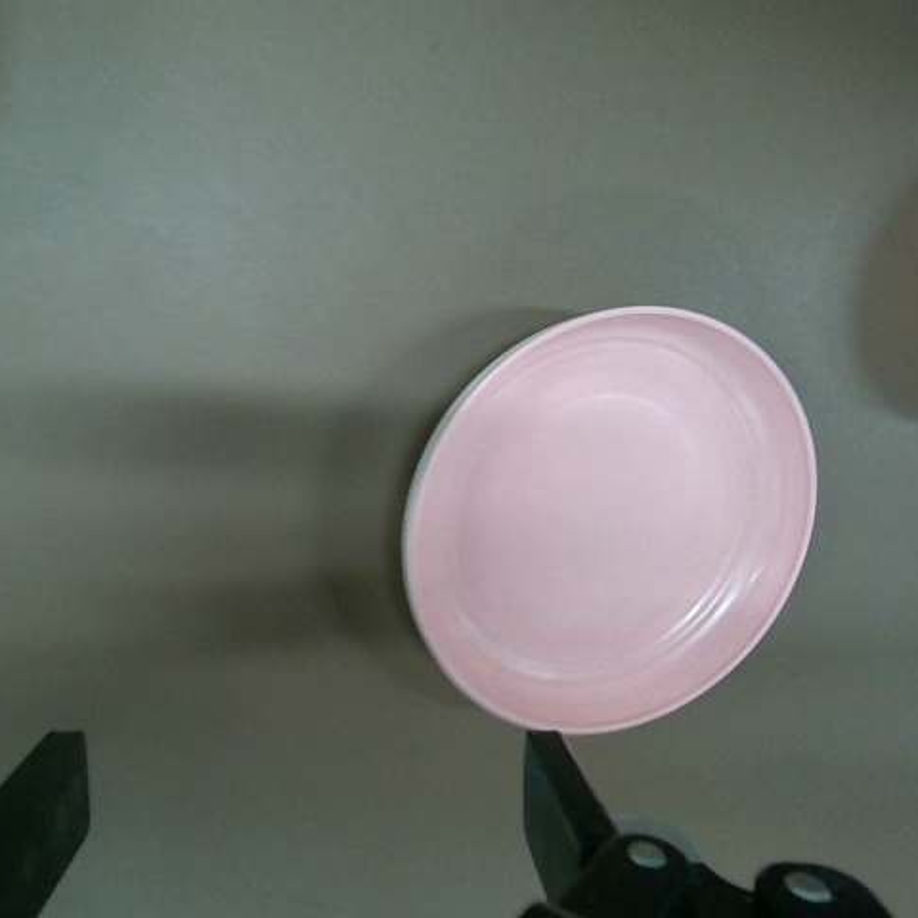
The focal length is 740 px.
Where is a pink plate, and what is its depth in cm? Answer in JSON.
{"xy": [612, 496], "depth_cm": 34.5}
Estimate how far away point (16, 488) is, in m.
0.30
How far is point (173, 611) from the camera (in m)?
0.33
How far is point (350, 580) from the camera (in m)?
0.34
